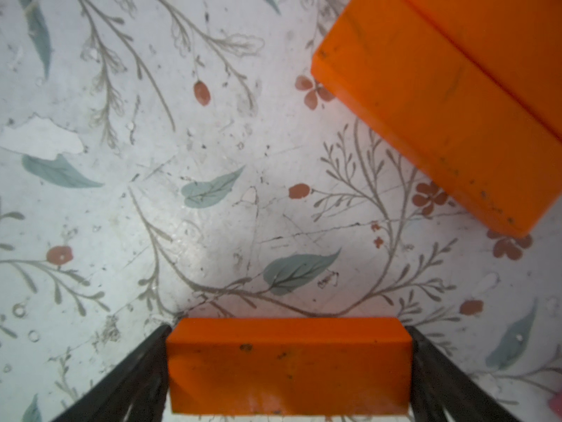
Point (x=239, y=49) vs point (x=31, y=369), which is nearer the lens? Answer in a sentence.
Of point (x=239, y=49) and point (x=31, y=369), the camera is closer to point (x=239, y=49).

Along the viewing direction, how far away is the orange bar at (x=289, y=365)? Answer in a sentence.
The orange bar at (x=289, y=365) appears at a camera distance of 8.4 centimetres.

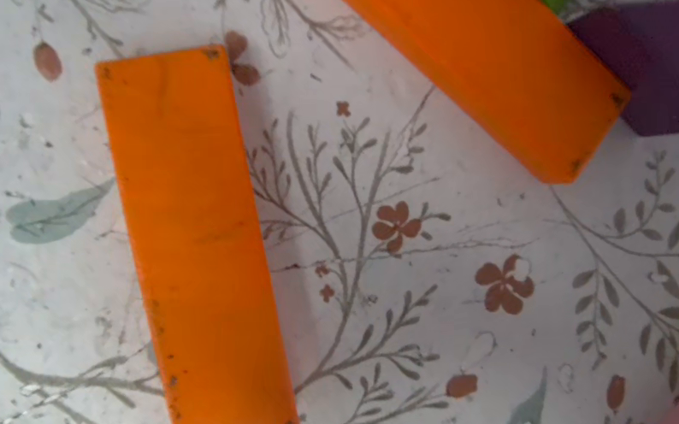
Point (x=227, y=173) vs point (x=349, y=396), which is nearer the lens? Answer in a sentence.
Of point (x=227, y=173) and point (x=349, y=396), the camera is closer to point (x=227, y=173).

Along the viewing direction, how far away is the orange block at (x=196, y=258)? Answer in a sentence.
The orange block at (x=196, y=258) appears at a camera distance of 13.1 centimetres.

